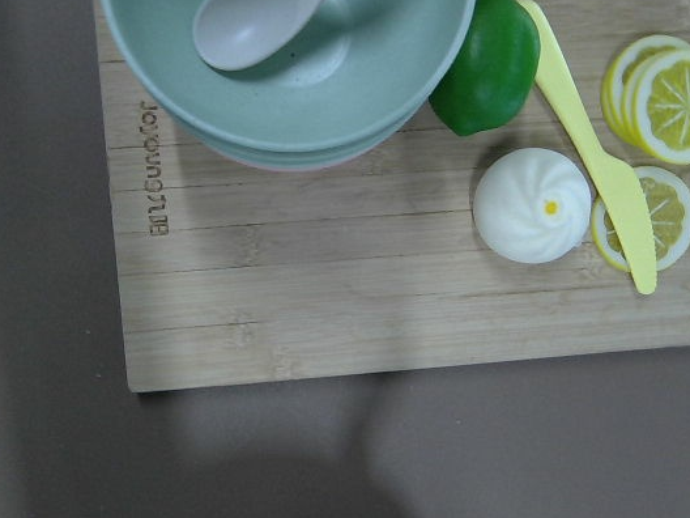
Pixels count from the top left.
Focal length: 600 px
**what's the real distance the spot at (545, 77) to the spot at (116, 508)
(1) 33.7 centimetres
(2) 68.7 centimetres**
(1)

**what's the real distance the spot at (85, 173) to the spot at (239, 355)
(1) 13.0 centimetres
(2) 4.5 centimetres
(3) 2.7 centimetres
(4) 7.7 centimetres**
(1)

**what's the real distance the spot at (477, 195) to the spot at (591, 237)
(1) 3.8 centimetres
(2) 7.2 centimetres**
(2)

**Guess how far the spot at (477, 195) is from the lens.
(1) 60.2 centimetres
(2) 113.4 centimetres
(3) 31.9 centimetres
(4) 16.9 centimetres**
(3)

**Is the camera more than 49 centimetres away from the spot at (587, 266)?
(1) No
(2) Yes**
(1)

**Estimate depth: the spot at (545, 77).
(1) 32.4 centimetres
(2) 69.2 centimetres
(3) 15.2 centimetres**
(1)

**Guess how far the spot at (116, 508) is from the lens.
(1) 73.0 centimetres
(2) 154.7 centimetres
(3) 34.4 centimetres
(4) 16.2 centimetres**
(3)

